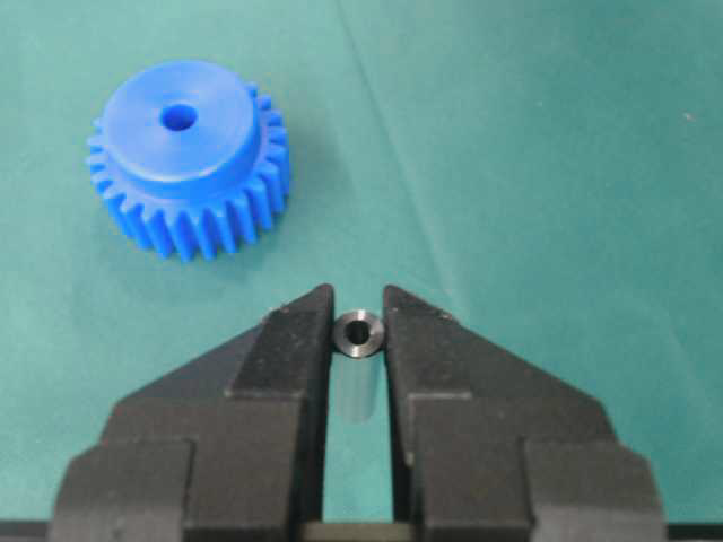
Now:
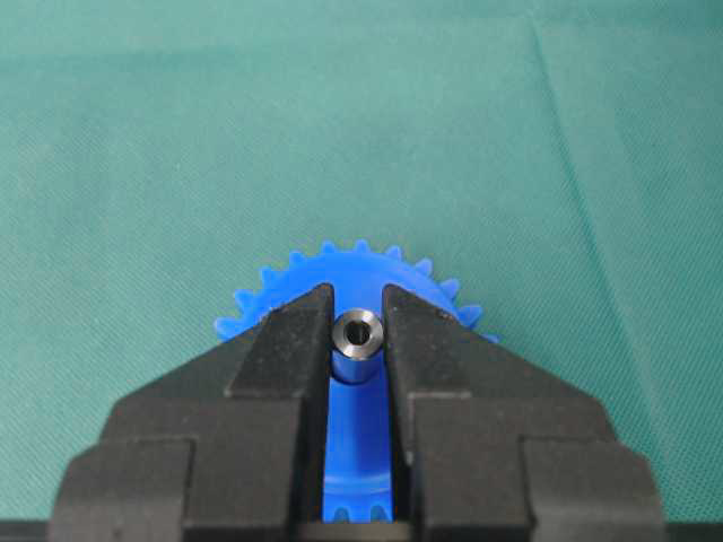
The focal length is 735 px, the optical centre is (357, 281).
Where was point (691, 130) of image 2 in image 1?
out of view
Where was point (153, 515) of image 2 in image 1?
on the gripper
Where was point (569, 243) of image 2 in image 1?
[349, 75]
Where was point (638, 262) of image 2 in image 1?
[396, 81]
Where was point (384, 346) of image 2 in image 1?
on the gripper
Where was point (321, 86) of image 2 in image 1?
out of view
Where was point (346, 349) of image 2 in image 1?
moved
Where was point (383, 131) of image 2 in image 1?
[216, 20]
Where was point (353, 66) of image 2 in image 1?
out of view
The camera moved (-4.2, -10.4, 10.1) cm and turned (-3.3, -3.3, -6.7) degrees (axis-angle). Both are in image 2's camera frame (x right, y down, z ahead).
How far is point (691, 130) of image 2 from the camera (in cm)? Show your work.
Same point in image 1: out of view, so can't triangulate
Depth by eye ≈ 26.3 cm
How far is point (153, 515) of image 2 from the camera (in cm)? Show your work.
Same point in image 1: it moves with the camera, so can't triangulate
Depth by eye ≈ 7.8 cm
